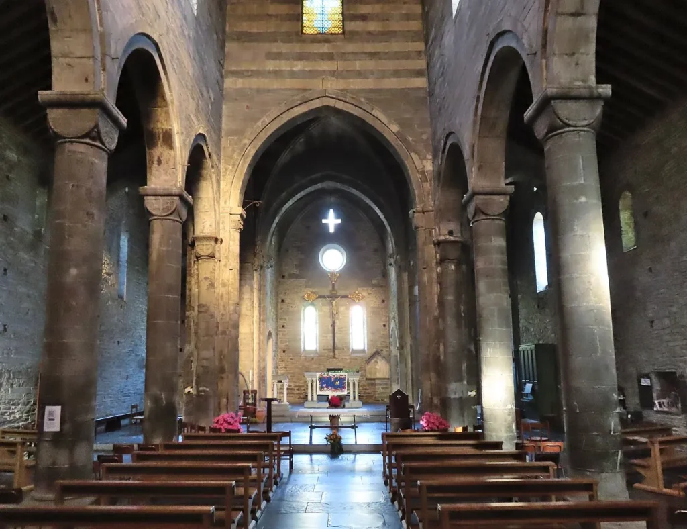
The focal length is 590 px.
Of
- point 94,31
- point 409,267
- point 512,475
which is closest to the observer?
point 512,475

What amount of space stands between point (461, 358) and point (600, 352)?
24.7 ft

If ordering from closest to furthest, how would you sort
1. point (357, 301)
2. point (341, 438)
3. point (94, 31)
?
point (94, 31) < point (341, 438) < point (357, 301)

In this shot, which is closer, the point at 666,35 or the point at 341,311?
the point at 666,35

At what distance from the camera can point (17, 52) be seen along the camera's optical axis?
9.80 metres

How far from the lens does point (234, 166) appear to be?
15.7 m

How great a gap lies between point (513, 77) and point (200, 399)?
32.8ft

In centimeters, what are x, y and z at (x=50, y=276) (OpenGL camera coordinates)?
(-347, -14, -698)

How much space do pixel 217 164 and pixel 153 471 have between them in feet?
35.3

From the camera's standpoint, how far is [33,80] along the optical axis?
10977 millimetres

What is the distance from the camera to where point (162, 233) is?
11273mm

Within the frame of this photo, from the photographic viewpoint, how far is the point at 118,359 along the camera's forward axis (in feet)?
59.2

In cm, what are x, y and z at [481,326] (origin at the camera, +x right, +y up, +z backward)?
(273, -123, -1167)

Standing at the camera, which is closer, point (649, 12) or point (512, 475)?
point (512, 475)

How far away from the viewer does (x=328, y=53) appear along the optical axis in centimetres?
1647

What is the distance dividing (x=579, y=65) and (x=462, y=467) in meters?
5.21

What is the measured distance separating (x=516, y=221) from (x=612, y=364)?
13.4 metres

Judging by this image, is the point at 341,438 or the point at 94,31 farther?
the point at 341,438

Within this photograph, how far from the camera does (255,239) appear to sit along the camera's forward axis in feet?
74.4

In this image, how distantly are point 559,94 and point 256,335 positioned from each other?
1739 centimetres

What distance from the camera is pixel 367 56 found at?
1644 cm

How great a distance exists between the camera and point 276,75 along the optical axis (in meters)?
16.2

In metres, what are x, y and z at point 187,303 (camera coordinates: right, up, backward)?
(-4.97, -1.25, -18.73)
